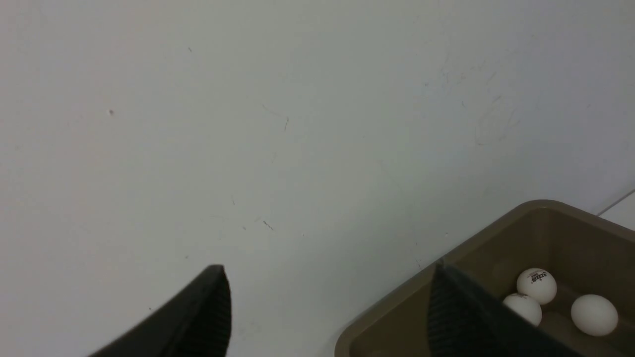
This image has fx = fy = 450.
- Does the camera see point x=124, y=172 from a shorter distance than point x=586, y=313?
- Yes
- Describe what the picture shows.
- A dark brown container holding a few white balls sits on a scuffed white surface, with two blurry dark gripper fingers at the bottom edge.
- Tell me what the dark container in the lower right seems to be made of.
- It looks like it is made of plastic.
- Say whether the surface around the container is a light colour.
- Yes, the surface is white.
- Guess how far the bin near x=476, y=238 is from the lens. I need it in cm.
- Roughly 47.2 cm
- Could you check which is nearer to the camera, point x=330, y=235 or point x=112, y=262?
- Point x=112, y=262
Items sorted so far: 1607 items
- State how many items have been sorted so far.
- 1607 items
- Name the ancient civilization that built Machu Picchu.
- The Inca
